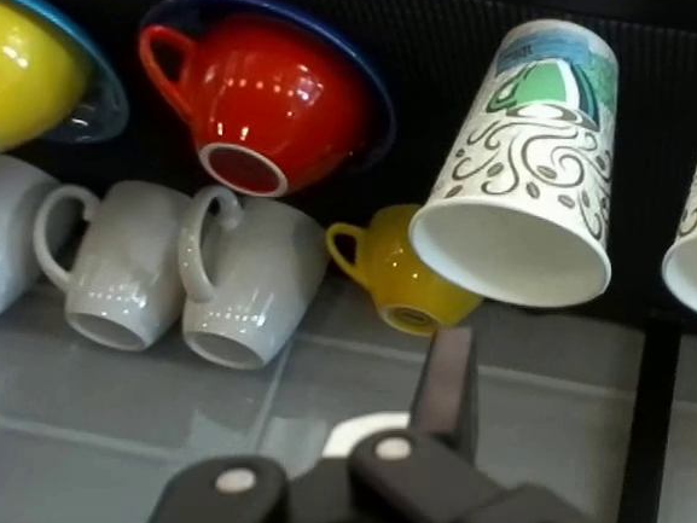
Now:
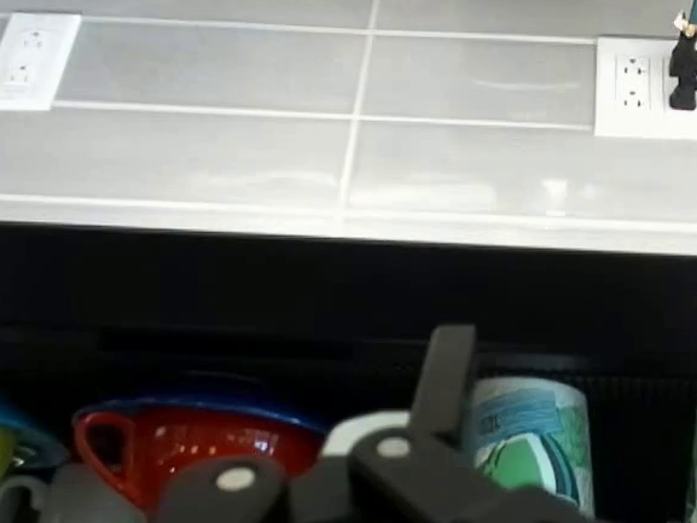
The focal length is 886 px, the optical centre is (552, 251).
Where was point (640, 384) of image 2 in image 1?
[671, 42]
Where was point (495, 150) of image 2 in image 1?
hidden
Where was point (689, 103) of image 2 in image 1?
out of view
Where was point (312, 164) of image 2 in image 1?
hidden
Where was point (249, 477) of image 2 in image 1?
on the gripper
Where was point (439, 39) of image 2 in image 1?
out of view
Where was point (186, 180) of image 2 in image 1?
hidden
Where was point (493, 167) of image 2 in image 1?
hidden
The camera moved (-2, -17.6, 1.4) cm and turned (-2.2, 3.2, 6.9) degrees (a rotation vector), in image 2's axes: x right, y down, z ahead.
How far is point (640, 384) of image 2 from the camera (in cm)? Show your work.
In image 1: (671, 42)
Lens distortion: small
With the camera's turn undone = (671, 42) rotated by (2.2, -3.2, -6.9) degrees = (594, -3)
Shift in y = -3 - 384 = -387 px
Pixels from centre = -3 - 251 = -254 px
Depth = (focal length * move down - pixels from centre * move ahead) / shift = (886 * (-17.6) - (-254) * 1.4) / (-387) = (-15593.6 - (-355.6)) / (-387) = -15238 / (-387) = 39.4 cm
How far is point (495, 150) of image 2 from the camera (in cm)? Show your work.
In image 1: hidden, so can't triangulate
Depth ≈ 83.2 cm
